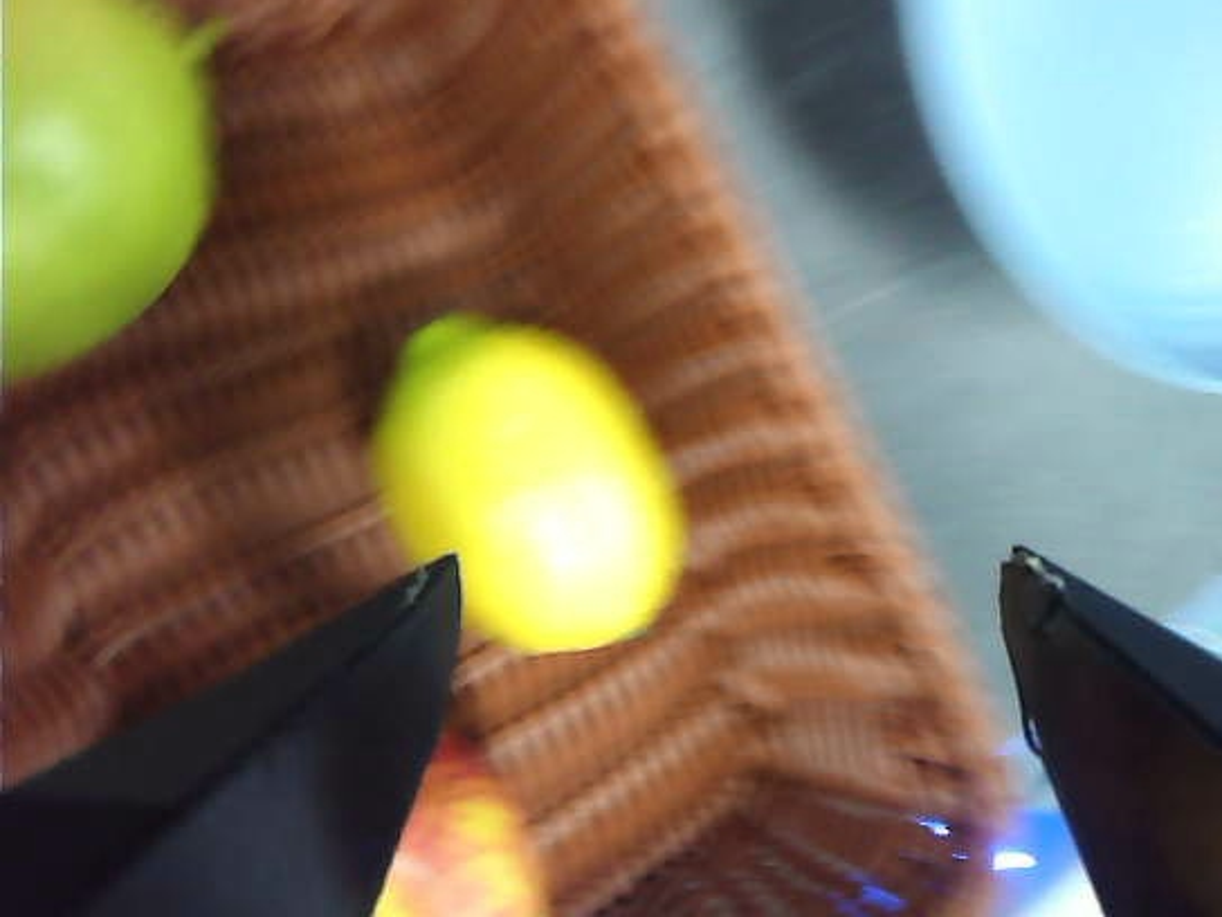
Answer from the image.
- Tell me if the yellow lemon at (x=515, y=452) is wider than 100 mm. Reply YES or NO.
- NO
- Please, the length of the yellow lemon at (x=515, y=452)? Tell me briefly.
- Roughly 79 mm at its longest.
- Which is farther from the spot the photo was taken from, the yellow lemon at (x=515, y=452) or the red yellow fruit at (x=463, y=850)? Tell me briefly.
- The yellow lemon is deeper.
